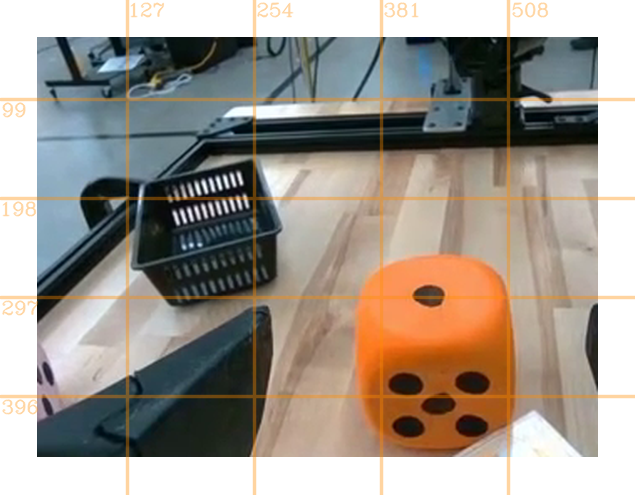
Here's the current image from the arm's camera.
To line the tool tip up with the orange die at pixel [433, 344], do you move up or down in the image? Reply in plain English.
Go down.
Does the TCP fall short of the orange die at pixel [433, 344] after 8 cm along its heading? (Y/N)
Y
